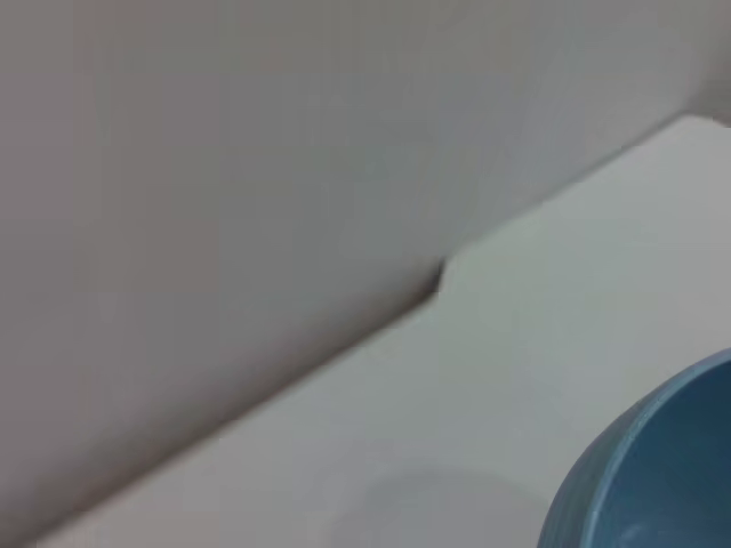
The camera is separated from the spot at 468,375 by 0.438 m.
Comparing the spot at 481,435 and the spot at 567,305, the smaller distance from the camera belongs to the spot at 481,435.
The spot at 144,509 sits 0.359 m from the camera.
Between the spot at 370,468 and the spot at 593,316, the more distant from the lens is the spot at 593,316.
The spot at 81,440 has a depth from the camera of 0.334 m.
